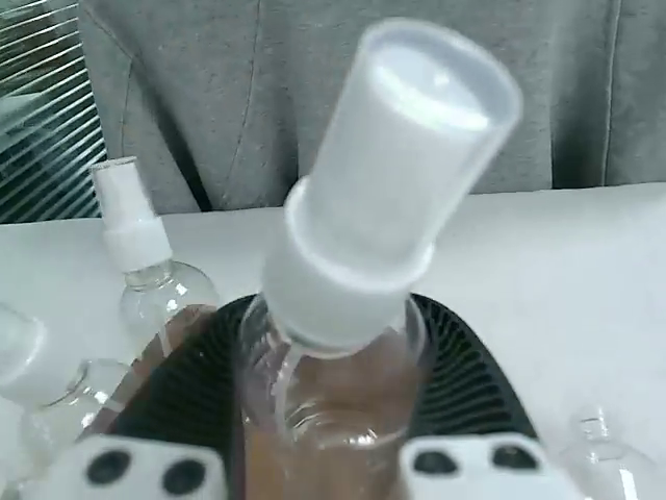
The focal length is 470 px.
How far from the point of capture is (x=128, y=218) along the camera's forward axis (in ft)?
0.622

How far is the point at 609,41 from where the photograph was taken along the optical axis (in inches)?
13.01

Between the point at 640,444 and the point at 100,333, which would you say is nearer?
the point at 640,444

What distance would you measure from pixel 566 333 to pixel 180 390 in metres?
0.250

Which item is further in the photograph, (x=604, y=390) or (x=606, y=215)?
(x=606, y=215)

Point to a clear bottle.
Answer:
[333, 375]

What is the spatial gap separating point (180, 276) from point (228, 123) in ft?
0.731

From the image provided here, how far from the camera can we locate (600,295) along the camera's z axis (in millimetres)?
301

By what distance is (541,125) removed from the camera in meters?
0.370

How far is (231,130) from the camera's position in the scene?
40.3cm

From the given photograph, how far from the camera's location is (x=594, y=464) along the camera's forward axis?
215 millimetres

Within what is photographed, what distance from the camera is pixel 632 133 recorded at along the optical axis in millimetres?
369

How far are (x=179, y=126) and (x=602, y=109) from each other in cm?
34.7

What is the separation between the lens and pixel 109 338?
38.1 cm

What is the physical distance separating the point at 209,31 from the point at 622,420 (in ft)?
1.169

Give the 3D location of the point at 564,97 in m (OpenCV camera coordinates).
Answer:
(0.170, -0.116, 0.358)

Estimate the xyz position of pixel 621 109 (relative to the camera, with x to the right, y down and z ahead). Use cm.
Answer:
(21.4, -10.7, 35.9)
